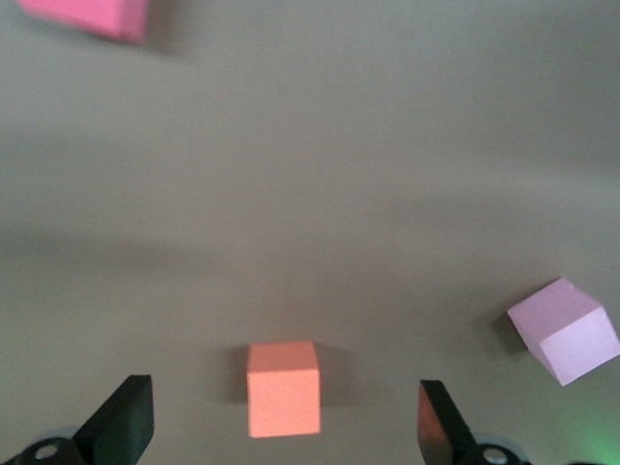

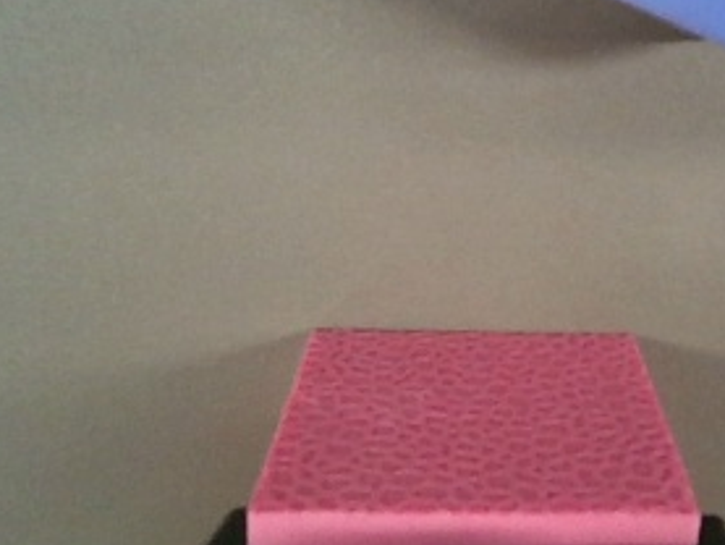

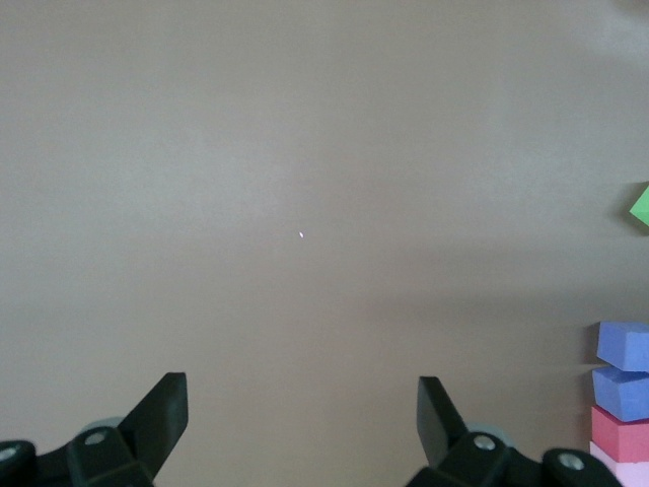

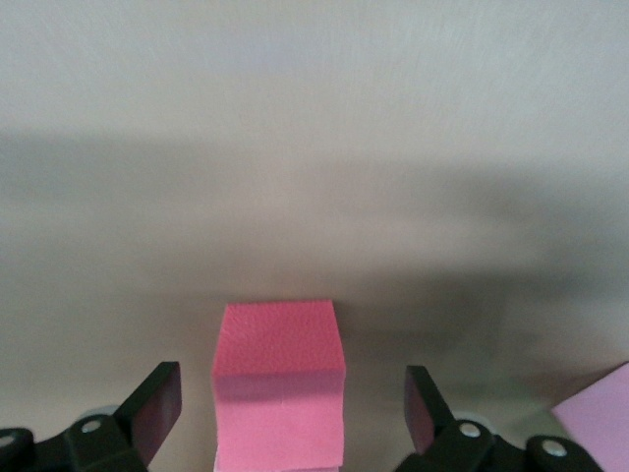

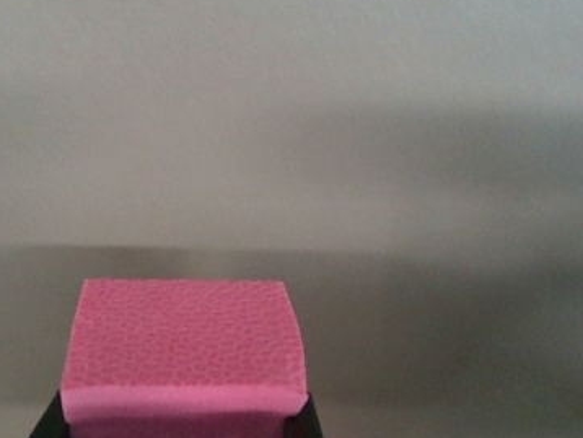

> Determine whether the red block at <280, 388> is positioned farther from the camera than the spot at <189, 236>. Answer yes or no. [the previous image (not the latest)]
No.
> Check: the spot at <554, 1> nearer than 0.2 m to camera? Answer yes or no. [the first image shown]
No.
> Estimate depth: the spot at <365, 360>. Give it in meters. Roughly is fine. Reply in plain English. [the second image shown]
Roughly 0.17 m from the viewpoint.
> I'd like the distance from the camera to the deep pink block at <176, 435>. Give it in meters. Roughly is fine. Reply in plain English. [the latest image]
The camera is 0.14 m from the deep pink block at <176, 435>.
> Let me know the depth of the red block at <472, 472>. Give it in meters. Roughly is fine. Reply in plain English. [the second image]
Approximately 0.14 m.
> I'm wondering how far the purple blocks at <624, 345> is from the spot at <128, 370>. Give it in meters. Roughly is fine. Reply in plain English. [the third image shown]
Best guess: 0.77 m.
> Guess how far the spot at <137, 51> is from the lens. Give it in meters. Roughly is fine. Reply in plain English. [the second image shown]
About 0.18 m.
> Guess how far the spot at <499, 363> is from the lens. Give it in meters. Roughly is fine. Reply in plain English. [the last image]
I'd estimate 0.29 m.
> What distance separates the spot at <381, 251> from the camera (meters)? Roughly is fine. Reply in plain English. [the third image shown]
It's about 0.62 m away.
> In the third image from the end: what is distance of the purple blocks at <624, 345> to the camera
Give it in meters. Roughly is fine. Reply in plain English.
Looks like 0.58 m.
